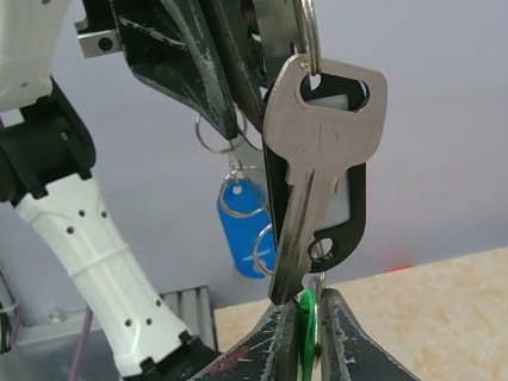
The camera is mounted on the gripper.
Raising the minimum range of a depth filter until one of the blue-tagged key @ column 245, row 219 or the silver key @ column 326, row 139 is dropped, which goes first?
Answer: the silver key
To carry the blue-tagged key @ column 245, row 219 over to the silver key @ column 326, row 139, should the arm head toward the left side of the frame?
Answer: no
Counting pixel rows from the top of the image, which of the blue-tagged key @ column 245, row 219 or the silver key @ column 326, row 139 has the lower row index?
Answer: the silver key
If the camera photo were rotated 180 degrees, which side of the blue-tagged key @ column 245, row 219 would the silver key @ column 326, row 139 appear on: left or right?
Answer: left
